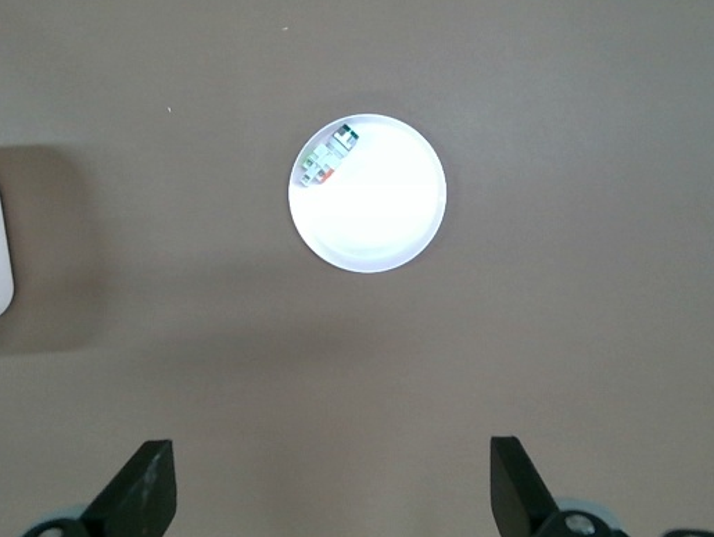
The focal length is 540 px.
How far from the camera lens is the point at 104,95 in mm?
638

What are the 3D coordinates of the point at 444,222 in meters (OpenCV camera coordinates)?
(0.105, -0.055, 0.644)

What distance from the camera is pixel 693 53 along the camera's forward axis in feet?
1.98

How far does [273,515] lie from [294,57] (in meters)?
0.58

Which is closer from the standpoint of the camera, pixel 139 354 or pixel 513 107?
pixel 513 107

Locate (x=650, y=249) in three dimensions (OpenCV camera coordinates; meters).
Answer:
(0.357, -0.024, 0.639)

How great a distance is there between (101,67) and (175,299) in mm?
290

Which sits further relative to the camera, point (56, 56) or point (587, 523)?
point (56, 56)

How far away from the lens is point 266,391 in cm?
68.6

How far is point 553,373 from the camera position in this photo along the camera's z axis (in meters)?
0.67

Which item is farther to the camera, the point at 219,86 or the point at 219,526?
the point at 219,526

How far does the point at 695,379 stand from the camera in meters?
0.66

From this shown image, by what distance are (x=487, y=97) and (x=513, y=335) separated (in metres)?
0.29

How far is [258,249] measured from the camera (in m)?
0.66

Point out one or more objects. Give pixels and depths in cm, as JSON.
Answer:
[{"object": "pale pink plate", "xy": [384, 215], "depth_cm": 64.0}]

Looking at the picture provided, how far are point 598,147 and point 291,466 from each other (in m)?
0.55

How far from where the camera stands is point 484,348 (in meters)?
0.67

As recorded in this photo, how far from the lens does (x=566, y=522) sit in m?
0.11
